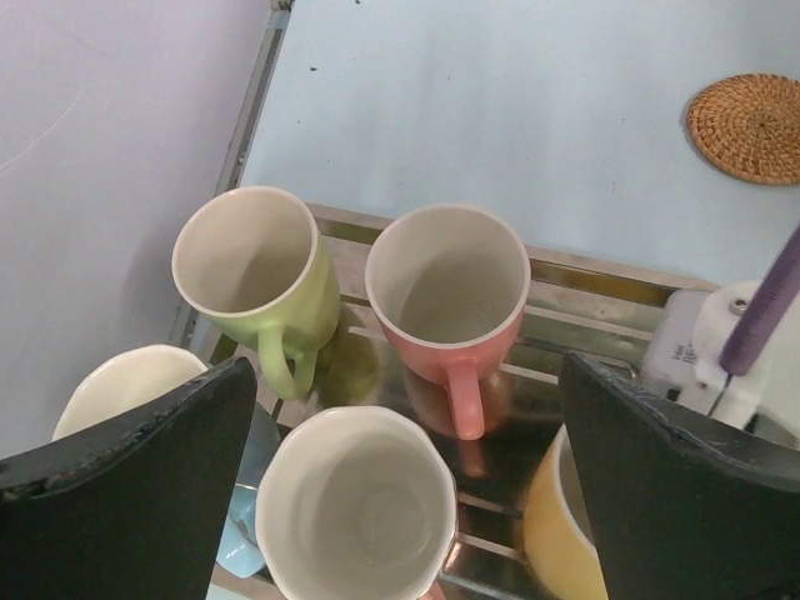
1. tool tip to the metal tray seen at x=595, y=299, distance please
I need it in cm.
It measures 24.8 cm.
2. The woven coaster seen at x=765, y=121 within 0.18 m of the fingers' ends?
No.
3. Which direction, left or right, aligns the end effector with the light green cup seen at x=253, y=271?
The answer is left.
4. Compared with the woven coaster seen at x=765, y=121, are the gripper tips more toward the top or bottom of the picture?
The gripper tips are nearer the bottom of the picture than the woven coaster seen at x=765, y=121.
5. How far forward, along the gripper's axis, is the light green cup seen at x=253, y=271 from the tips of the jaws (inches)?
6.3 in along the approach axis.
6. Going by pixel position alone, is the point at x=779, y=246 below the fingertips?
No.
